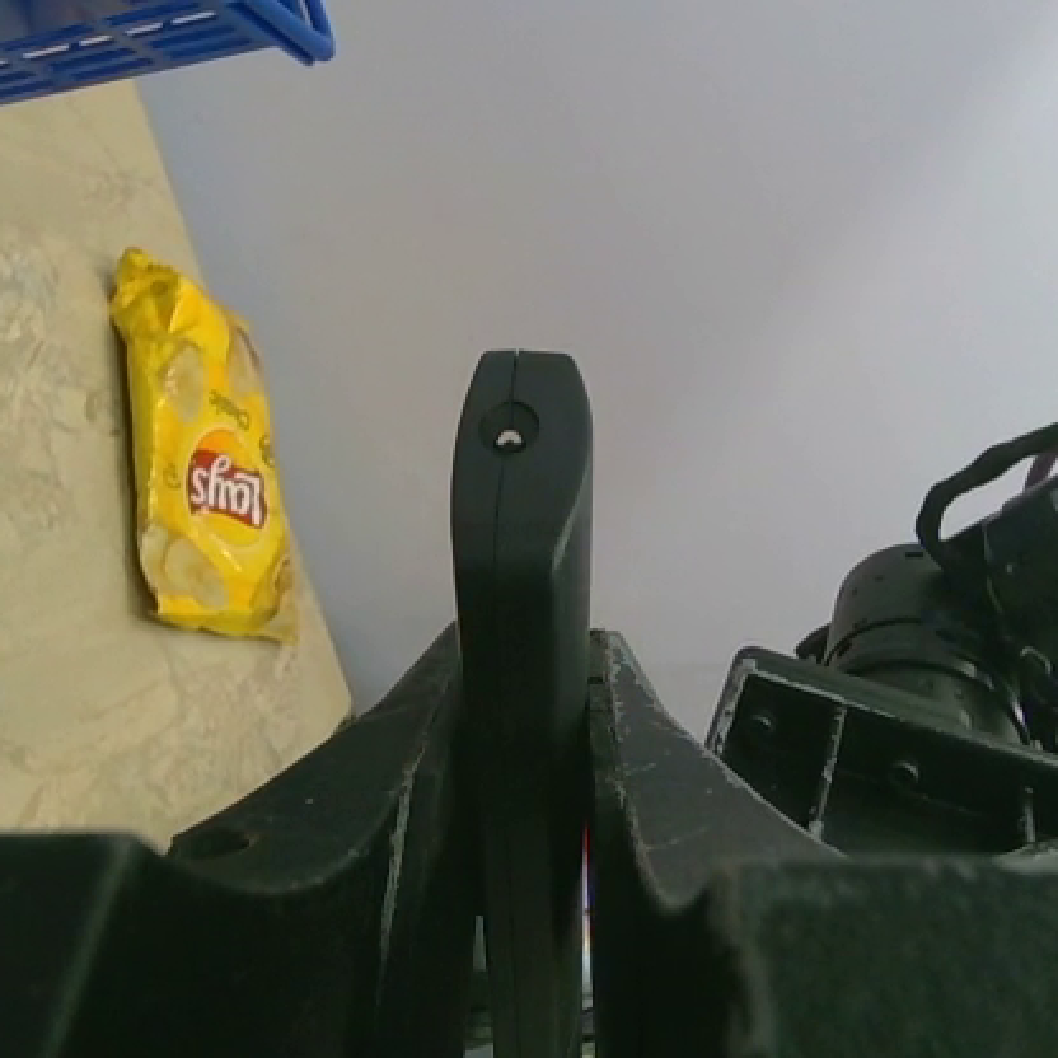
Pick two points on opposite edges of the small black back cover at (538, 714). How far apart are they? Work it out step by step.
Actual size ≈ 1.2 cm
Endpoints: (465, 713), (582, 715)
Size in the image = √((582 − 465)² + (715 − 713)²) = 117 px
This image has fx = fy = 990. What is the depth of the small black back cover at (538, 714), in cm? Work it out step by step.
Depth = focal length × actual size / size in the image = 990 × 1.2 / 117 = 10.2 cm
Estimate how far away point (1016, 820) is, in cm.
19.4
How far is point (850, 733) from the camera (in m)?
0.202
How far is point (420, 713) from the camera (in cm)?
10.3
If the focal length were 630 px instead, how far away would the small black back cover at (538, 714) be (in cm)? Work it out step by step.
Depth = focal length × actual size / size in the image = 630 × 1.2 / 117 = 6.5 cm
